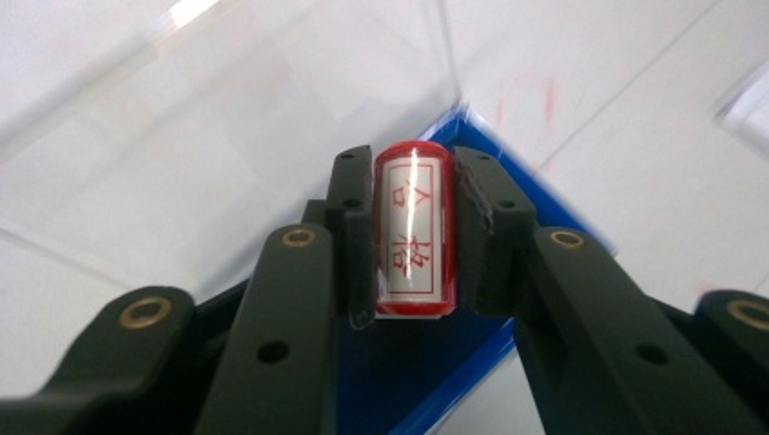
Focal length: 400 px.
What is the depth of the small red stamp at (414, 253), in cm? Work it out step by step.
Real size ≈ 4.8 cm
Edges: (414, 140), (414, 318)
Apparent size = 318 - 140 = 178 px
Distance from the camera = focal length × real size / apparent size = 400 × 4.8 / 178 = 10.8 cm
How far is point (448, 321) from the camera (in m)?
0.143
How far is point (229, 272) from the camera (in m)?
0.166
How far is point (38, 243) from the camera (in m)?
0.173
